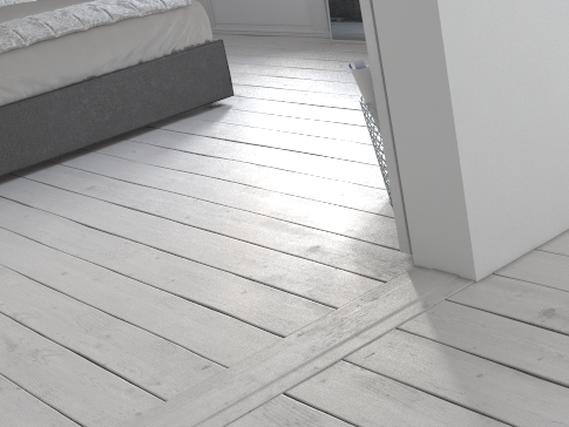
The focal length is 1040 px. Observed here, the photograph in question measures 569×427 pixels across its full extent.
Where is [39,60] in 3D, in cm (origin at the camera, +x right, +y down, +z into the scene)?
(-103, -65, 443)

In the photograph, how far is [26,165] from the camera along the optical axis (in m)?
4.48

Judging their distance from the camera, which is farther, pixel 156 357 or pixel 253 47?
pixel 253 47

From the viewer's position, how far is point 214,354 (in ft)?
8.34

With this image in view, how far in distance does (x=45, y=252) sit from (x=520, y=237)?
162 cm

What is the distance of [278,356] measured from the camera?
8.06ft

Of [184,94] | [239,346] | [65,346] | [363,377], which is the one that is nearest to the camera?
[363,377]

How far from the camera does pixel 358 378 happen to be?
230cm

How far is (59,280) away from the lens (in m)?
3.22

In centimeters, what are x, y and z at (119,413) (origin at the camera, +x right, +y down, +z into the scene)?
(-37, 45, 236)

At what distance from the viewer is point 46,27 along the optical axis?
450 cm

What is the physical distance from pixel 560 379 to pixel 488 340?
244 millimetres

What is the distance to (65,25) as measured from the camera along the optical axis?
4537 mm

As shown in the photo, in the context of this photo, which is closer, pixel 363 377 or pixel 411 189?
pixel 363 377

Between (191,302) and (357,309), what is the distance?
51 cm

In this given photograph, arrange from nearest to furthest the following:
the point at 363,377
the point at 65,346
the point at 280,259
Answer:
the point at 363,377 → the point at 65,346 → the point at 280,259

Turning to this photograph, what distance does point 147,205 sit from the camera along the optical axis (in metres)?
3.77

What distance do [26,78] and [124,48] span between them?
48 centimetres

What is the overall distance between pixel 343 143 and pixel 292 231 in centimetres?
90

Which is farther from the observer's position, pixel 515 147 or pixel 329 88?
pixel 329 88

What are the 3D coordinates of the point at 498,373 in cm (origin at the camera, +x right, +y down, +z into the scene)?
(45, 34, 220)

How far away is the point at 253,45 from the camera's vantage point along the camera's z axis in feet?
21.5

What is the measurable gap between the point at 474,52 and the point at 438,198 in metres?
0.39
